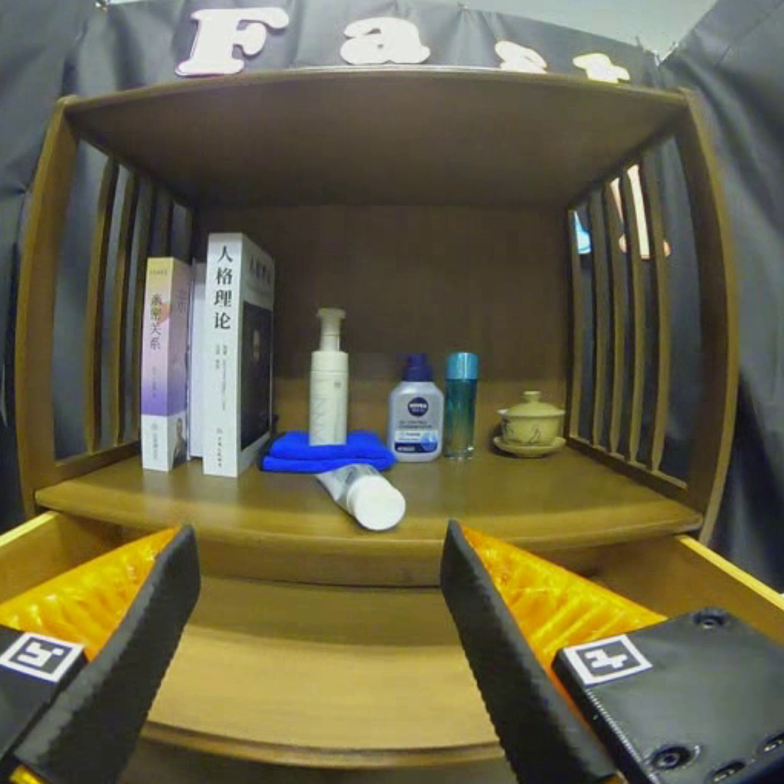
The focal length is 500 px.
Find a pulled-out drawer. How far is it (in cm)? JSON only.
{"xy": [322, 685], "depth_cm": 25.7}
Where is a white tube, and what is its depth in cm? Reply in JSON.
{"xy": [365, 496], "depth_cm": 33.2}
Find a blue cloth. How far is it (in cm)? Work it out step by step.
Pixel: (312, 459)
Edge pixels: (265, 453), (390, 450)
Apparent size = sqrt((390 - 265)**2 + (453 - 450)**2) = 125 px
True size ~ 12.8 cm
Depth = focal length * true size / apparent size = 500 * 12.8 / 125 = 51.2 cm
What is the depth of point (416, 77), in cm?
34.5
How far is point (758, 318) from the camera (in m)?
0.800
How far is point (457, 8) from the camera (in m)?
0.917
